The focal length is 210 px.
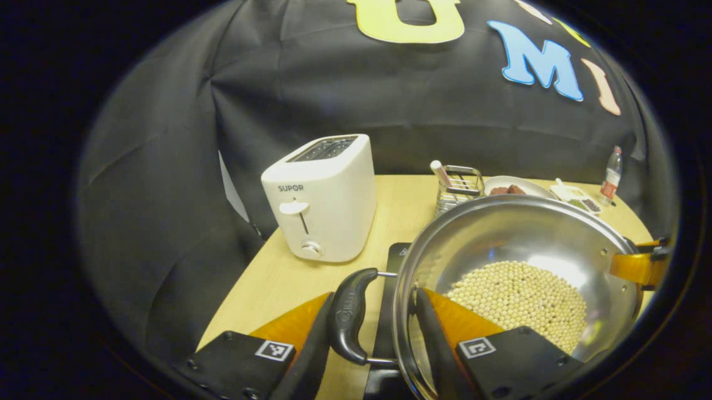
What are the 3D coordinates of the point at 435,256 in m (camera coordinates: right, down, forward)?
(0.052, 0.042, 0.120)

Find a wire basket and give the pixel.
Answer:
(457, 186)

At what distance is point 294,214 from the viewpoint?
12.5 cm

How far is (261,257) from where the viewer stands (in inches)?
7.01

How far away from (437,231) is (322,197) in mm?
74

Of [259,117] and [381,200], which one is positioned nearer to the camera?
[381,200]

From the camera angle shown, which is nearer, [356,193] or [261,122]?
[356,193]

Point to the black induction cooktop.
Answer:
[383, 330]

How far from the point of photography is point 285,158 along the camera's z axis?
14.3 cm

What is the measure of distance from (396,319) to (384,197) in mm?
179

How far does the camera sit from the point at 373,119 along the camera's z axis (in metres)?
0.258

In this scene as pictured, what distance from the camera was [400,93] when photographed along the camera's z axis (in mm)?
231

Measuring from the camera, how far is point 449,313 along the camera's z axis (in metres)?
0.074

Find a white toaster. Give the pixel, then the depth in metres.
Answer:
(322,195), 0.118 metres

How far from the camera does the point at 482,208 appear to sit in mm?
125

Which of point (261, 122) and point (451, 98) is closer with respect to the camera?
point (451, 98)

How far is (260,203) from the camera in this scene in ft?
1.077

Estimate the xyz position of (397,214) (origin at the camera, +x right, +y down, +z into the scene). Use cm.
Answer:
(4.4, 1.7, 21.0)

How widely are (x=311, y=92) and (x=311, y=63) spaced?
5.3 cm

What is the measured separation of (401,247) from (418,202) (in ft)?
0.349

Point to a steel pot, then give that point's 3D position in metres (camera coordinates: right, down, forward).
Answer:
[505,236], at (0.119, 0.033, 0.127)
